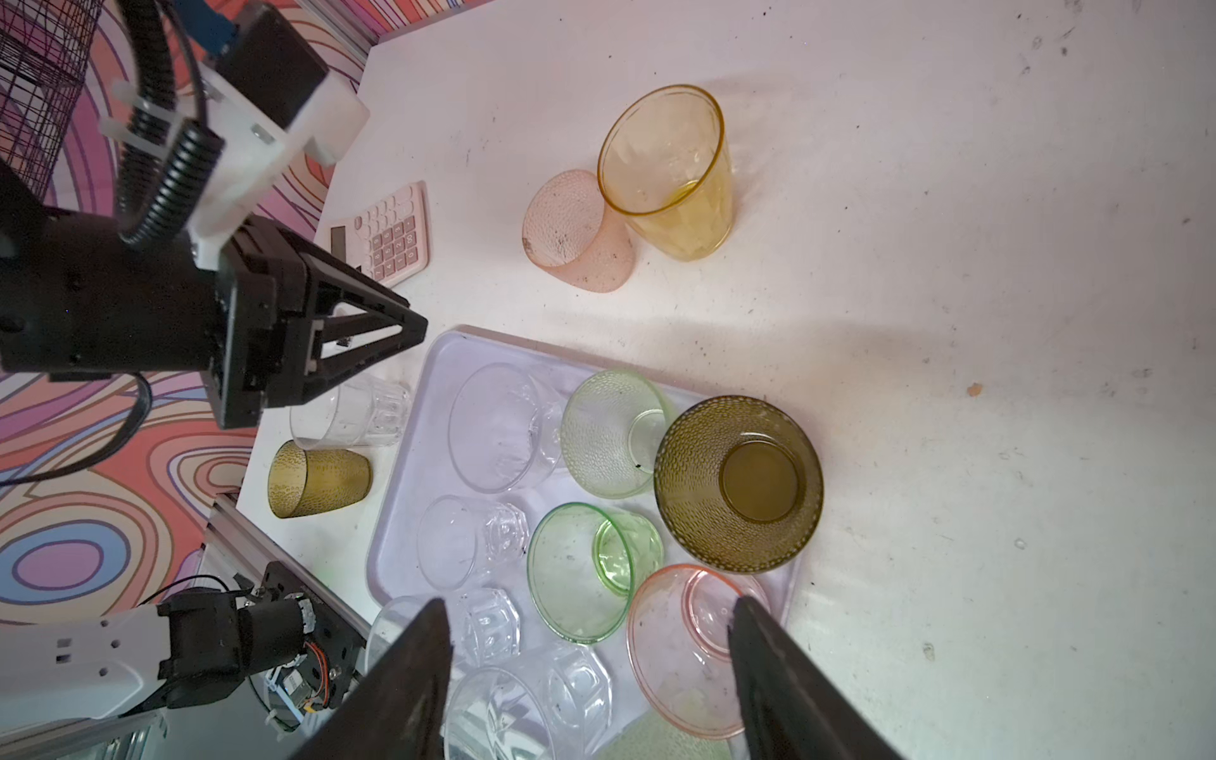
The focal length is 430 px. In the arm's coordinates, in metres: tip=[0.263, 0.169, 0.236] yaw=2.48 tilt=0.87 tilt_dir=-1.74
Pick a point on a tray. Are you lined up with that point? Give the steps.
Tray: pixel (462, 352)
Where the gripper would land if it went straight down: (711, 558)
Gap right in the image ~ -0.263 m
Gap up in the image ~ 0.168 m
Image right, in the arm's axes = (cos(yaw), sin(yaw)) = (cos(2.48), sin(2.48)) = (-0.789, 0.614)
Image up, in the arm's axes = (-sin(yaw), cos(yaw)) = (-0.614, -0.789)
Move = gap right * image right + gap up * image up = -0.263 * (-0.789, 0.614) + 0.168 * (-0.614, -0.789) = (0.104, -0.294) m
New position = tip + move = (0.263, 0.169) + (0.104, -0.294) = (0.367, -0.125) m
Distance to move = sqrt(0.104**2 + (-0.294)**2) = 0.312 m
Lined up (within 0.02 m)? 0.312 >= 0.02, so no
